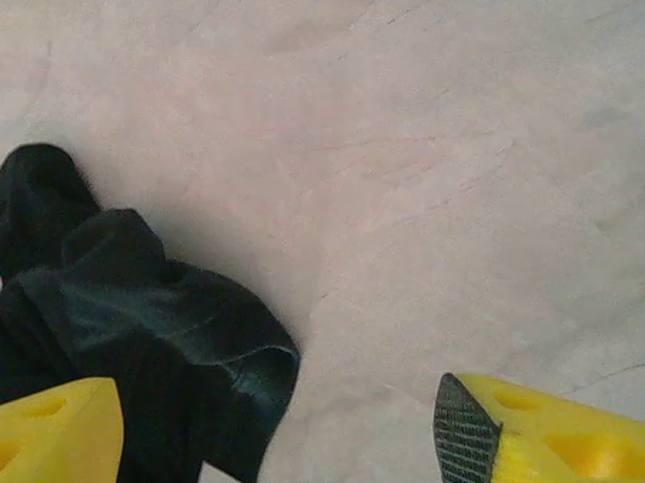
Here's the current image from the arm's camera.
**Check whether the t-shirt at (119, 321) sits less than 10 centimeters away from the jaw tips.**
No.

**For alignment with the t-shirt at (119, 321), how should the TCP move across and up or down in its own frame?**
7.0 centimeters to the left / 9.1 centimeters down.

